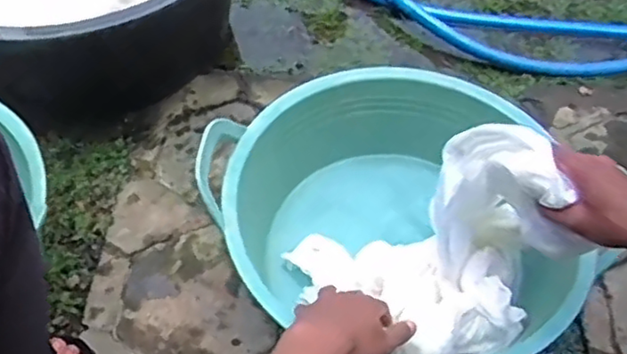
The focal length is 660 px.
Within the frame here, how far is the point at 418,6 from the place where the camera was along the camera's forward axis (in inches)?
42.51

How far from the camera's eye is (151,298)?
0.805 m

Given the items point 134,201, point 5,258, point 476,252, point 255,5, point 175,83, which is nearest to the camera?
point 5,258

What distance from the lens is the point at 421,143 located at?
35.67 inches

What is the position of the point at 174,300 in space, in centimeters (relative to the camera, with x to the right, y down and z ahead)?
(-17.0, 15.1, 79.7)

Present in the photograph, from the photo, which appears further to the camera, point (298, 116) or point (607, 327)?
point (298, 116)

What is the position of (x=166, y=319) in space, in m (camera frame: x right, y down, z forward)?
(-0.175, 0.170, 0.783)

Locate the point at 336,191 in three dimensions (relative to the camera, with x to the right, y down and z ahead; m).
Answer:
(0.029, 0.018, 0.839)

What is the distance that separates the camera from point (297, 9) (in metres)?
1.127

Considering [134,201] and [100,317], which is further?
[134,201]

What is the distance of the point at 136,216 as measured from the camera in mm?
877

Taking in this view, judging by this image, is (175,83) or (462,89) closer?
(462,89)

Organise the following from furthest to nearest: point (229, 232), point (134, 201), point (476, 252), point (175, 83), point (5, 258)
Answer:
point (175, 83) > point (134, 201) > point (476, 252) > point (229, 232) > point (5, 258)

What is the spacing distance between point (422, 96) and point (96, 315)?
484 millimetres

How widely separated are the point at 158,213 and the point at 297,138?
21.5cm

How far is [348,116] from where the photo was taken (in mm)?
884

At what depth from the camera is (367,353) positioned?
557mm

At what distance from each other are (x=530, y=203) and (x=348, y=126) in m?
0.363

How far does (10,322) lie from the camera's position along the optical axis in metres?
0.474

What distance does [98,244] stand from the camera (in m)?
0.847

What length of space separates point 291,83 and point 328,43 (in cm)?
12.4

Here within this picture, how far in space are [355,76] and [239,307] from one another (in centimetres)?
31.9

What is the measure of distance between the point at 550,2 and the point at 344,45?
36.9 cm
